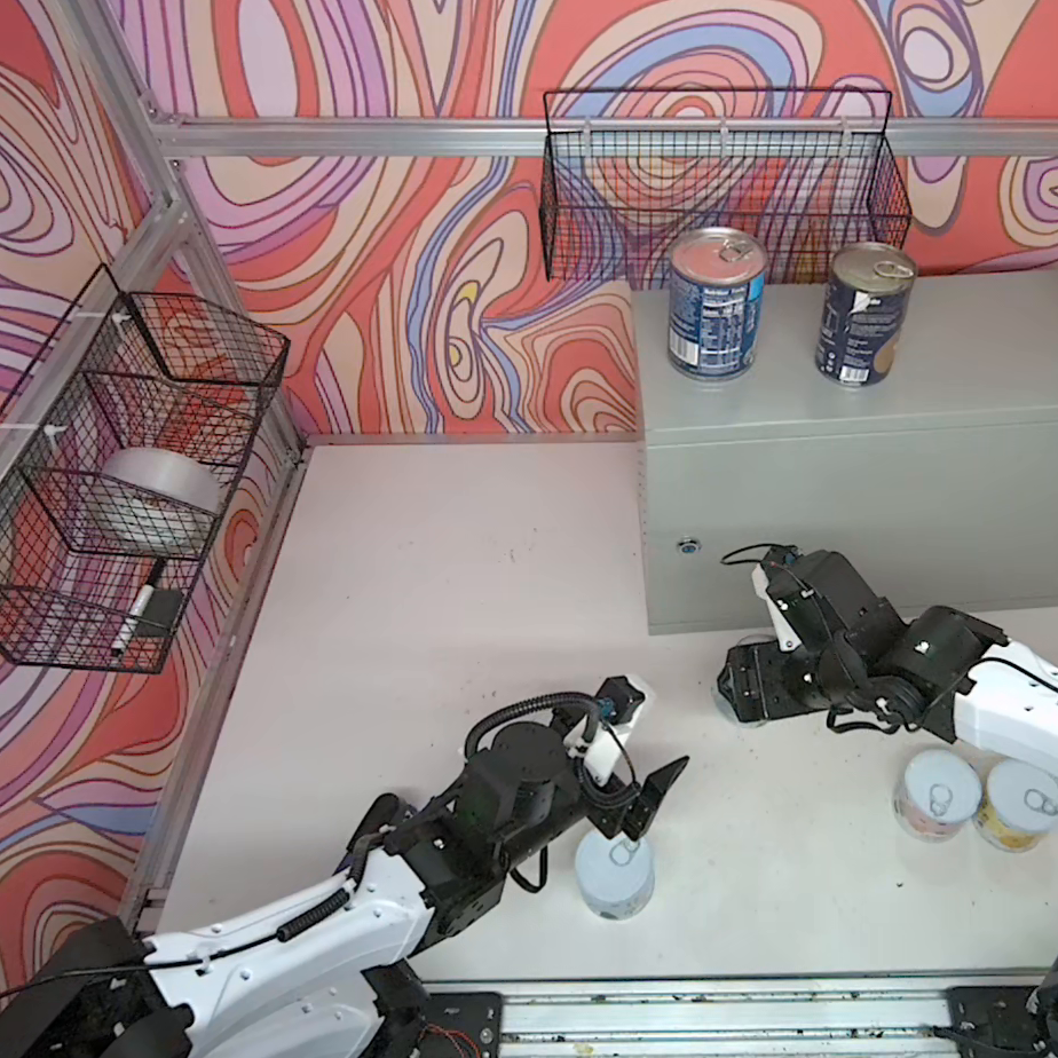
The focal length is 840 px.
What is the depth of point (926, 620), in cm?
59.7
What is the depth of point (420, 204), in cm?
100.8
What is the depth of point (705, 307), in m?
0.732
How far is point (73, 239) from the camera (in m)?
0.815
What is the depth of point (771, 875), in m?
0.841
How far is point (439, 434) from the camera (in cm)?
126.9
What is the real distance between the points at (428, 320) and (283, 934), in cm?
82.0
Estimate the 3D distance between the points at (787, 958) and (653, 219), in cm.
83.7
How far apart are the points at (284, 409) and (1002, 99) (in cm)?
101.0
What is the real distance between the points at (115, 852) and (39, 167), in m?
0.668
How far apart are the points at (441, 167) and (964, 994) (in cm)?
102.1
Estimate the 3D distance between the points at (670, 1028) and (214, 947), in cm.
44.4
